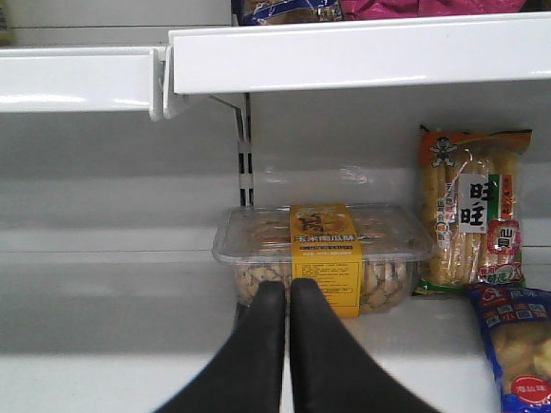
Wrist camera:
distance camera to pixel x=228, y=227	573 millimetres
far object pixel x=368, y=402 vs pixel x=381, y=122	pixel x=381, y=122
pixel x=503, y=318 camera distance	485 millimetres
